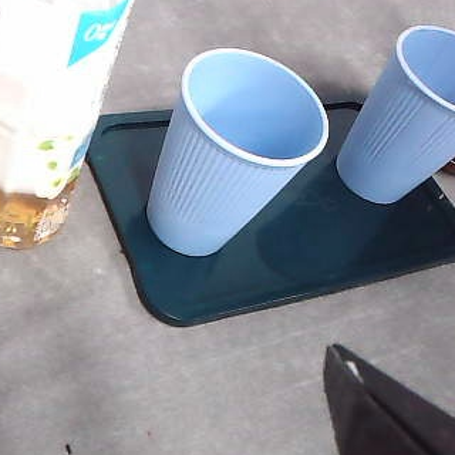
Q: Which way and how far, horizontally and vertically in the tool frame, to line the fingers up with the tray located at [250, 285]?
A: Shift 2.5 in to the right and 4.4 in down.
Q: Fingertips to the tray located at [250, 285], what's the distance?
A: The tray located at [250, 285] is 11.3 in away.
